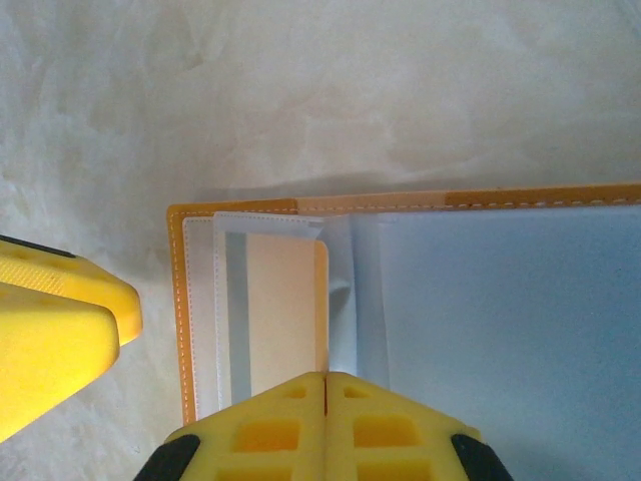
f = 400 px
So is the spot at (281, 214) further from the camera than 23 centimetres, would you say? No
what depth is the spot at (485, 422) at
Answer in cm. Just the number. 8.1
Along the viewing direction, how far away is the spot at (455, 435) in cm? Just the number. 6.3
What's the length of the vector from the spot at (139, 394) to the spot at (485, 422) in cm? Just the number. 16.0
